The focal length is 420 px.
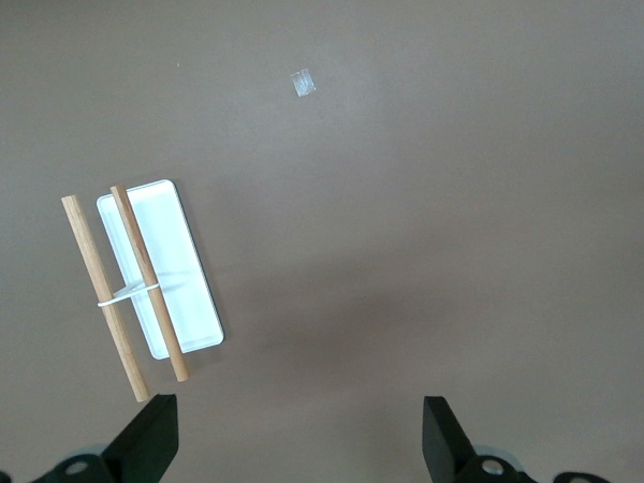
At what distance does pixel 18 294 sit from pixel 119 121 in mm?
283

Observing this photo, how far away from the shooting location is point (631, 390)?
0.622 meters

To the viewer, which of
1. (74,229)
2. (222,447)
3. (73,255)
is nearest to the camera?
(74,229)

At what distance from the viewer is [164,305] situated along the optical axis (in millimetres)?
492

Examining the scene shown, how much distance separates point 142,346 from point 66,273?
14.6 centimetres

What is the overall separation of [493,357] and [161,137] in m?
0.564

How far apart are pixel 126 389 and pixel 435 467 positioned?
0.596m

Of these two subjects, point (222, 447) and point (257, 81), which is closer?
point (257, 81)

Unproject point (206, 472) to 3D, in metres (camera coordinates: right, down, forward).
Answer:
(-0.177, 0.356, 0.634)

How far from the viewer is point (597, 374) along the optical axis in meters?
0.617

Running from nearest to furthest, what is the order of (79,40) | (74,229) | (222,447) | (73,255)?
1. (74,229)
2. (79,40)
3. (73,255)
4. (222,447)

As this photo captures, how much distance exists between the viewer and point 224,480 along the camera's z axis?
0.637 metres

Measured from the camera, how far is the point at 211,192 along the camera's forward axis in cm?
56.6

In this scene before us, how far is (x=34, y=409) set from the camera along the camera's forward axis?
613mm

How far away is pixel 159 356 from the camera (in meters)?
0.599

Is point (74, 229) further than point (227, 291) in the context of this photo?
No

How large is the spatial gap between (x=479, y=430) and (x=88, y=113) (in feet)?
2.360

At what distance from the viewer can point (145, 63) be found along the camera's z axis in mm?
538

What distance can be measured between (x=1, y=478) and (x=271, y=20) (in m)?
0.548

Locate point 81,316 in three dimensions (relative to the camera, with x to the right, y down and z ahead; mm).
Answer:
(-342, 106, 591)

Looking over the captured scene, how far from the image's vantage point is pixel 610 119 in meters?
0.556

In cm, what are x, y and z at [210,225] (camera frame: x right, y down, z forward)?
(-15.2, -2.1, 57.3)
